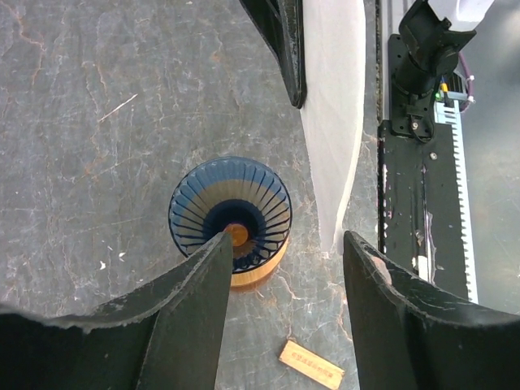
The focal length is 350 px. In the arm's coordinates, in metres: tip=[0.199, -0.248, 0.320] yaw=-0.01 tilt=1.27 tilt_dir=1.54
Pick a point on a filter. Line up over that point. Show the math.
Filter: at (231, 198)
Spot straight below the gripper: (275, 304)
Error right in the image ≈ -0.044 m
Error up in the image ≈ 0.081 m
Image right, in the arm's axes = (cos(yaw), sin(yaw)) = (cos(-0.01), sin(-0.01)) = (1.000, -0.010)
Image up, in the arm's axes = (-sin(yaw), cos(yaw)) = (0.010, 1.000)
Move = error right × image right + error up × image up = -0.044 × (1.000, -0.010) + 0.081 × (0.010, 1.000) = (-0.043, 0.081) m
Target = tip + move = (0.199, -0.248) + (-0.043, 0.081) = (0.156, -0.167) m
Distance to move = √((-0.043)² + 0.081²) = 0.092 m
Lined up before moving (within 0.02 m)? 0.092 ≥ 0.02, so no
